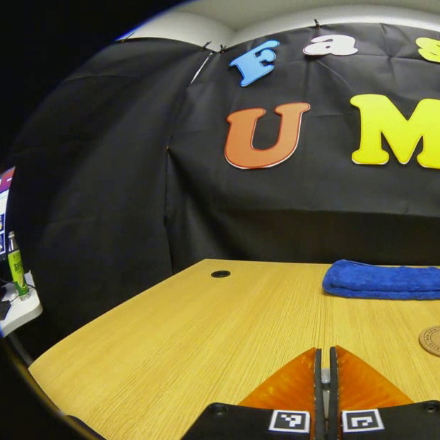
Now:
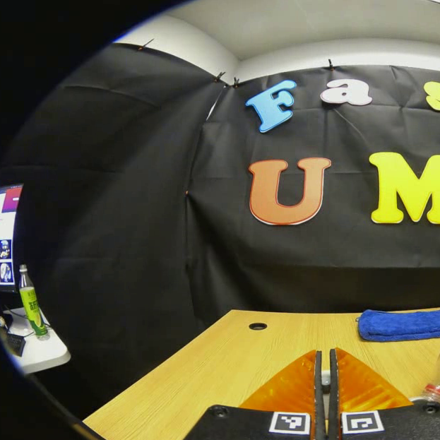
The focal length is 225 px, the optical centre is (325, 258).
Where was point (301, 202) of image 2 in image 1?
[277, 144]
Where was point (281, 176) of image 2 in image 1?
[258, 122]
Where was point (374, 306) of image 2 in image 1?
[353, 256]
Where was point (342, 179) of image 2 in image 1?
[322, 121]
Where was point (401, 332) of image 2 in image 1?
[372, 286]
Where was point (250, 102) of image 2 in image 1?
[233, 63]
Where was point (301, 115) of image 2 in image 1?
[283, 68]
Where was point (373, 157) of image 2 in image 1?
[355, 99]
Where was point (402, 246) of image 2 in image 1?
[388, 191]
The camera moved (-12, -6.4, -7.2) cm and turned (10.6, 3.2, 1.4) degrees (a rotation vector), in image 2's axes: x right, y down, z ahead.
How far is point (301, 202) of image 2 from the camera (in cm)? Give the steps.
In image 1: (277, 144)
Lens distortion: too large to triangulate
Depth by eye ≈ 76.1 cm
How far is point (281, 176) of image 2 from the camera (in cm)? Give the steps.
In image 1: (258, 122)
Lens distortion: too large to triangulate
Depth by eye ≈ 77.1 cm
